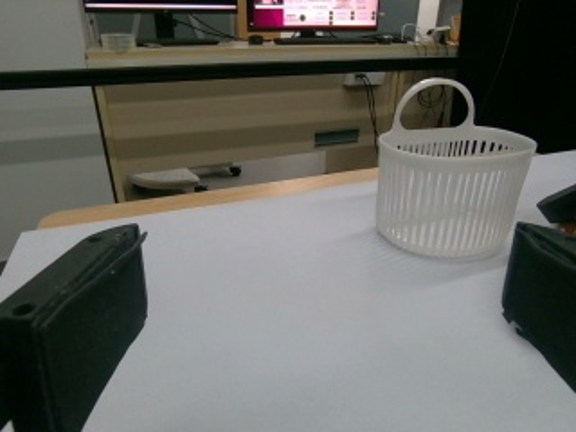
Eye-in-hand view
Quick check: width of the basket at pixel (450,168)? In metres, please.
0.119 m
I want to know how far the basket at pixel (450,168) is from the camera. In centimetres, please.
29.8 cm
